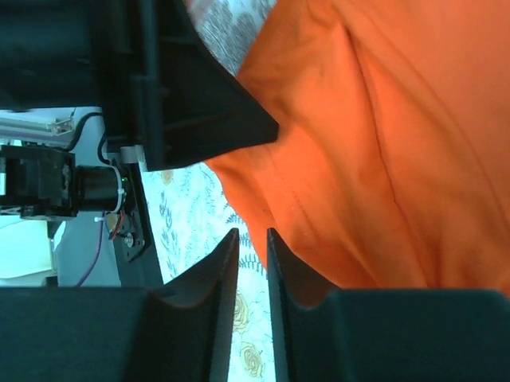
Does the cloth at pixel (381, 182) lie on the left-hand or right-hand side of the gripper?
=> Right
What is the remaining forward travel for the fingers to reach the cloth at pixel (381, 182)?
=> 0.032 meters
